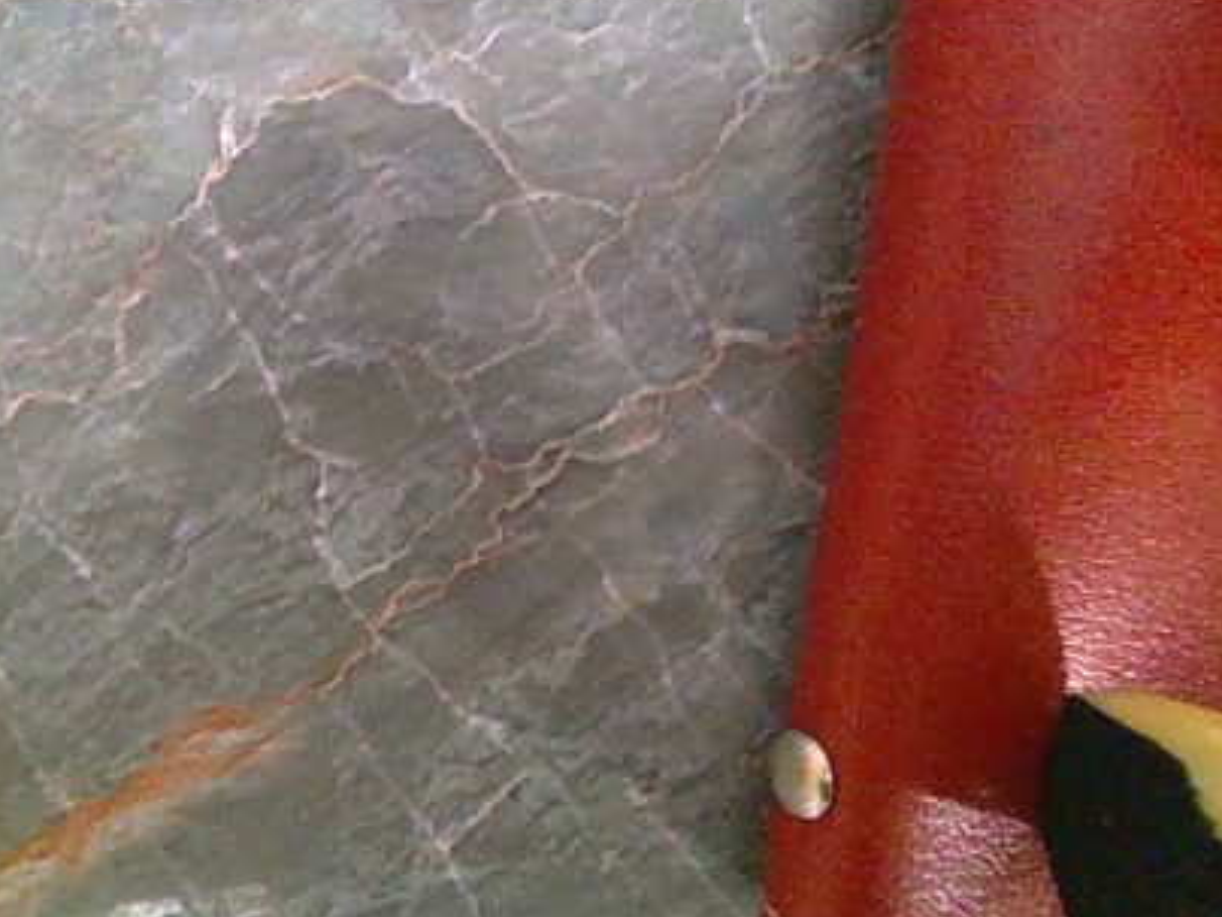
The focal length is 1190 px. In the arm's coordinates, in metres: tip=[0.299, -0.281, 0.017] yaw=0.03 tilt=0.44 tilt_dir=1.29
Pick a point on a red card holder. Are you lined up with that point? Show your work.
Red card holder: at (1129, 446)
Where the gripper would land: (444, 730)
Error right in the picture ≈ 0.051 m
Error up in the picture ≈ 0.024 m
Picture right, in the arm's axes = (cos(yaw), sin(yaw)) = (cos(0.03), sin(0.03)) = (1.000, 0.030)
Picture up, in the arm's axes = (-sin(yaw), cos(yaw)) = (-0.030, 1.000)
Move = error right × picture right + error up × picture up = 0.051 × (1.000, 0.030) + 0.024 × (-0.030, 1.000) = (0.050, 0.026) m
Goal = tip + move = (0.299, -0.281) + (0.050, 0.026) = (0.349, -0.255) m
Length of the move = √(0.050² + 0.026²) = 0.056 m
Lined up (within 0.02 m)? 0.056 ≥ 0.02, so no
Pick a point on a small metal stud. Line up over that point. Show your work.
Small metal stud: at (800, 764)
Where the gripper would land: (444, 730)
Error right in the picture ≈ 0.029 m
Error up in the picture ≈ -0.002 m
Picture right, in the arm's axes = (cos(yaw), sin(yaw)) = (cos(0.03), sin(0.03)) = (1.000, 0.030)
Picture up, in the arm's axes = (-sin(yaw), cos(yaw)) = (-0.030, 1.000)
Move = error right × picture right + error up × picture up = 0.029 × (1.000, 0.030) + (-0.002) × (-0.030, 1.000) = (0.029, -0.001) m
Goal = tip + move = (0.299, -0.281) + (0.029, -0.001) = (0.328, -0.282) m
Length of the move = √(0.029² + (-0.001)²) = 0.029 m
Lined up before the move (within 0.02 m)? 0.029 ≥ 0.02, so no
